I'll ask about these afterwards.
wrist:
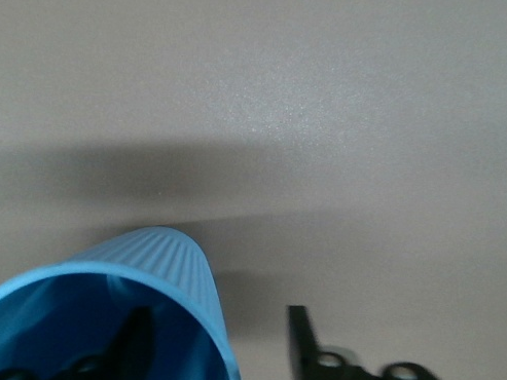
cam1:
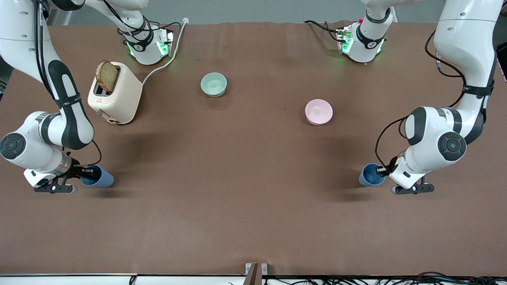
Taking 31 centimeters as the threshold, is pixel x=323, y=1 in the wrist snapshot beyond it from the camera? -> No
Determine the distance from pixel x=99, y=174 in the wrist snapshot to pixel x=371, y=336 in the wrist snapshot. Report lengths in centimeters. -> 17.0 centimeters
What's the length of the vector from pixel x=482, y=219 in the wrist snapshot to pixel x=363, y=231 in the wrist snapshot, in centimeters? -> 6.5 centimeters
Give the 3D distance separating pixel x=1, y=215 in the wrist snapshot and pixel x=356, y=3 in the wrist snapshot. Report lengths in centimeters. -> 21.0 centimeters
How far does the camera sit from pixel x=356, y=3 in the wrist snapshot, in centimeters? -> 19.8 centimeters
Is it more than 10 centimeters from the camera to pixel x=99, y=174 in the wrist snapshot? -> Yes
